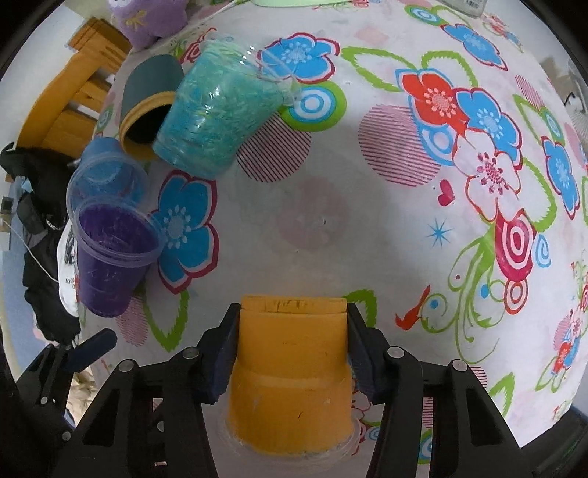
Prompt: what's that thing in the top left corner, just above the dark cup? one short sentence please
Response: it's a purple plush toy, only partly in view.

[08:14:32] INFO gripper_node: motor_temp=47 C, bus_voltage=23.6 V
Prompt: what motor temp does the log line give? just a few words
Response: 47 c

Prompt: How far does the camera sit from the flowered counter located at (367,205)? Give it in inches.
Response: 5.2 in

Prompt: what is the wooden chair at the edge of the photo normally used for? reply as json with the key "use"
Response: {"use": "sitting on"}

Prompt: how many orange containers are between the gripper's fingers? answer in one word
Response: one

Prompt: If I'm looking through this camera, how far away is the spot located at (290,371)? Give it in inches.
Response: 3.4 in

